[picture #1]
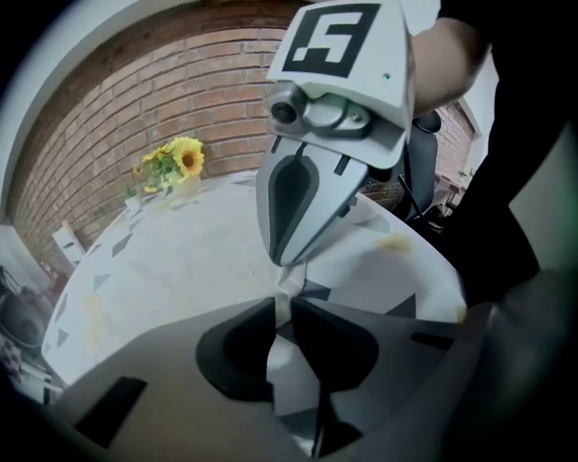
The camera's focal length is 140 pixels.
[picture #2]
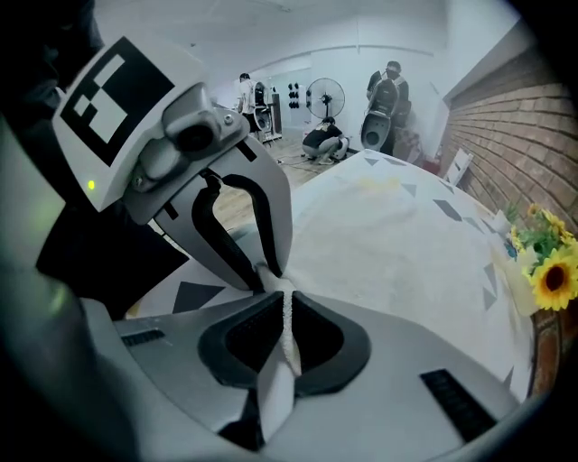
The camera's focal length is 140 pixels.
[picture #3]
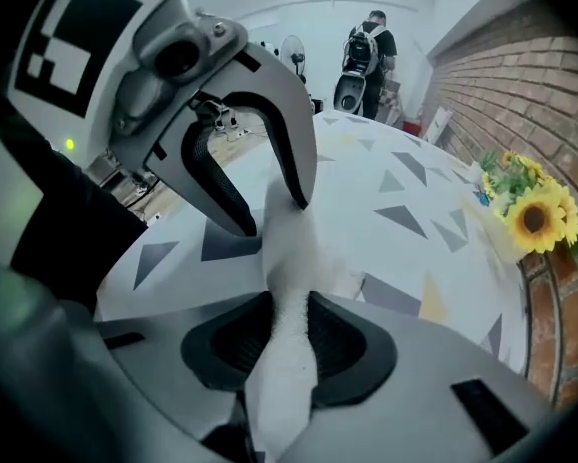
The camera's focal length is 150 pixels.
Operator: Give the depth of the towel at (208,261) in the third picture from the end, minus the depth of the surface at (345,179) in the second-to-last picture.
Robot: -118 mm
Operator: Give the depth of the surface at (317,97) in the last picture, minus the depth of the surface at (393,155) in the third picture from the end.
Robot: 2027 mm
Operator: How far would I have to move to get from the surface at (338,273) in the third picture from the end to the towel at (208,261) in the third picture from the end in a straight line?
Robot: 155 mm
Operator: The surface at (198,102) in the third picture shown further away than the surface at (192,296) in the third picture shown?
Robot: No
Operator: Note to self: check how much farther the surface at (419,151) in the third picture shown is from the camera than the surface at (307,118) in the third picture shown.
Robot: 212 mm
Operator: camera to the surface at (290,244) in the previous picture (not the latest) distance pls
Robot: 124 mm
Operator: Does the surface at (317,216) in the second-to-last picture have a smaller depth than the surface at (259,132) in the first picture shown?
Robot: Yes
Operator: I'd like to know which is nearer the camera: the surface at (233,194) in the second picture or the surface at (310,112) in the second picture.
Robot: The surface at (233,194) in the second picture
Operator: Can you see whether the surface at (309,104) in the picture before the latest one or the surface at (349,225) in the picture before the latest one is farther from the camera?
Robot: The surface at (309,104) in the picture before the latest one
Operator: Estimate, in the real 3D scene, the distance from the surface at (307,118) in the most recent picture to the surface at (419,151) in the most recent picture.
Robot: 417 mm
